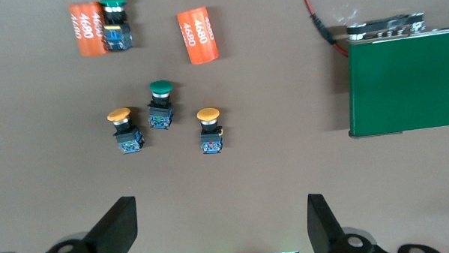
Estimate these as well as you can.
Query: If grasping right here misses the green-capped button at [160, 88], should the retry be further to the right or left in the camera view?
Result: Left
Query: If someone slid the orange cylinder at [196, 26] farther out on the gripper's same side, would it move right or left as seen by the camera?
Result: Left
